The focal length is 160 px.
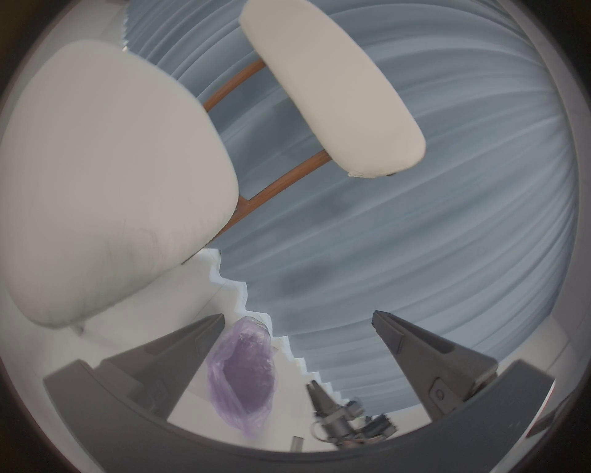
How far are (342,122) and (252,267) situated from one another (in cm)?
53.2

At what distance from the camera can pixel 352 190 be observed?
444mm

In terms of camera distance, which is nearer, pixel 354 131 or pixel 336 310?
pixel 354 131

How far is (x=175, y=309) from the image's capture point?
42.9 centimetres

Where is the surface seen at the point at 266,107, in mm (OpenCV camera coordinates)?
(-76, -340, 343)

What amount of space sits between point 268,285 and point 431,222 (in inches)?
26.94

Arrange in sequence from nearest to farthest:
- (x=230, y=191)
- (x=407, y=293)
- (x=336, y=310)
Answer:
(x=230, y=191) < (x=407, y=293) < (x=336, y=310)

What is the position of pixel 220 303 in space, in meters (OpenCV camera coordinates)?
(-0.316, 0.279, 0.605)

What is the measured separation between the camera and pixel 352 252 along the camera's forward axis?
541mm

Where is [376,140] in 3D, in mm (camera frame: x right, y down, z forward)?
(112, -133, 186)

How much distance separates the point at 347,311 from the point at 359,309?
0.05 m

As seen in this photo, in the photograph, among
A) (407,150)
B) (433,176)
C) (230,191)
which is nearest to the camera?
(407,150)

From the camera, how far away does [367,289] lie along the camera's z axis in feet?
1.91

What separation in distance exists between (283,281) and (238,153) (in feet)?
1.62

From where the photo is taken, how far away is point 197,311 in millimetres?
496

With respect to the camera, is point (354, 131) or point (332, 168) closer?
point (354, 131)

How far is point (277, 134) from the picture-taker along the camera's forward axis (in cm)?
39.9

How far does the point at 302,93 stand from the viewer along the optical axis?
243 mm

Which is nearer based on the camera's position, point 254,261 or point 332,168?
point 332,168

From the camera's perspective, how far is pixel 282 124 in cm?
37.9

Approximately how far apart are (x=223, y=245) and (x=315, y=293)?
0.43m

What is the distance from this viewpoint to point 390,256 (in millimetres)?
479

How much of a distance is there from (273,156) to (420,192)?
450 millimetres
